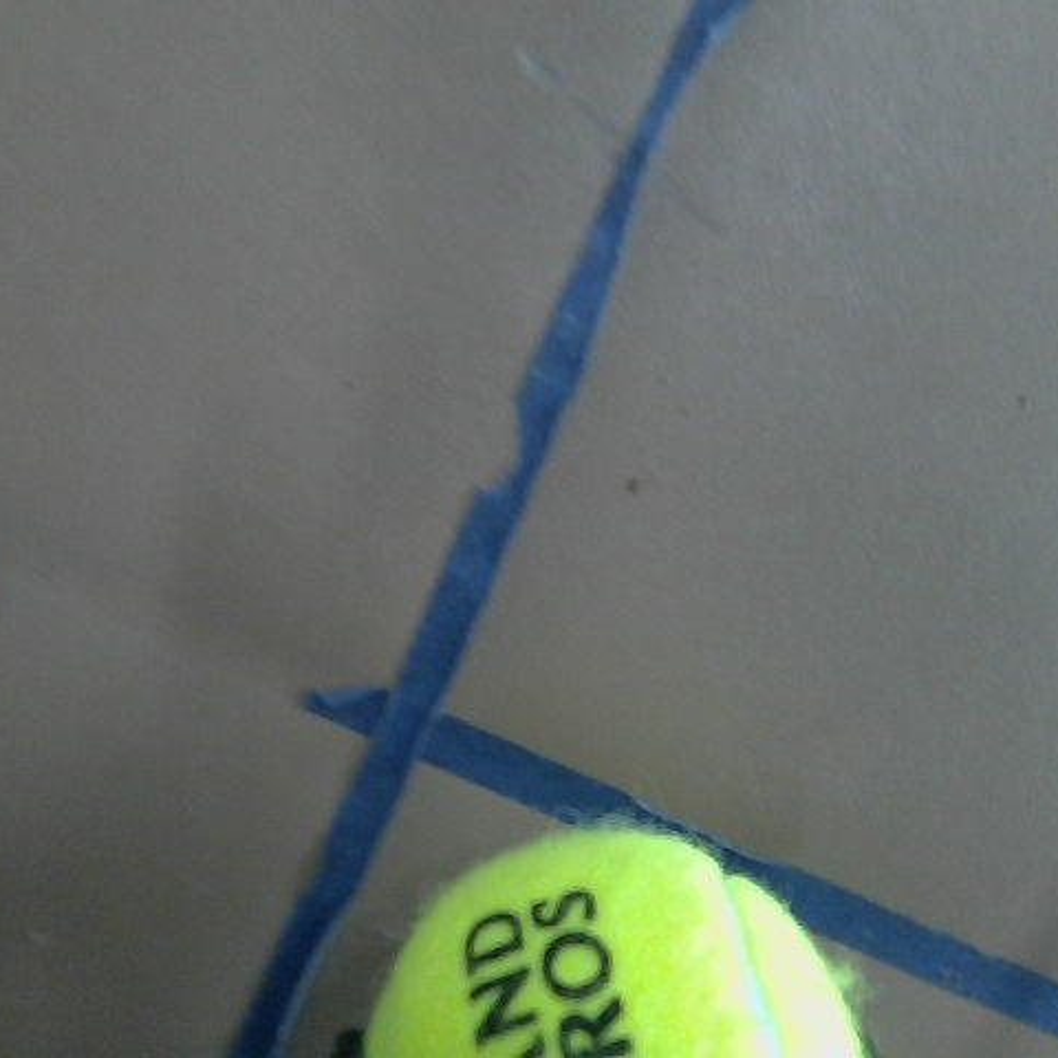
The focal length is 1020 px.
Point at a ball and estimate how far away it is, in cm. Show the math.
Pixel: (589, 942)
Edges: (406, 943), (812, 943)
Size in the image = 812 − 406 = 406 px
Physical size ≈ 5.9 cm
Depth = focal length × physical size / size in the image = 1020 × 5.9 / 406 = 14.8 cm
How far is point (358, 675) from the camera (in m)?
0.190
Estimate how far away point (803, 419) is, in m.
0.190
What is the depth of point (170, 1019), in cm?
19.1
